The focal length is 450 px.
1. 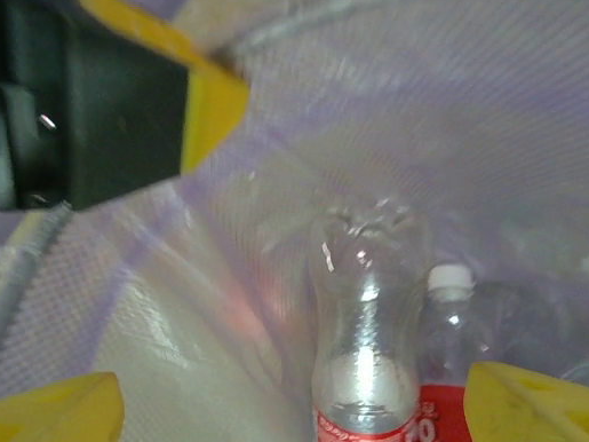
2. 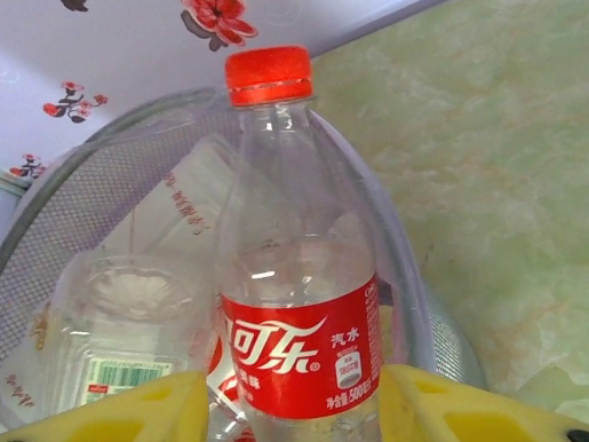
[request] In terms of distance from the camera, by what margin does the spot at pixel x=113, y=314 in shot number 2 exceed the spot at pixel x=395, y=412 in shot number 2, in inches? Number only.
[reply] 4.4
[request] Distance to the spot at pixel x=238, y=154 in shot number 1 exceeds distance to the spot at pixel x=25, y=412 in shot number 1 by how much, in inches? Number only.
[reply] 4.8
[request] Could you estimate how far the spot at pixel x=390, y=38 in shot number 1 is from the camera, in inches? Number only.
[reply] 5.9
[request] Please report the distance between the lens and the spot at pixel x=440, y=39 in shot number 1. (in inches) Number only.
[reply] 5.8
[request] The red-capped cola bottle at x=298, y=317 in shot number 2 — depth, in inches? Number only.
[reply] 5.9
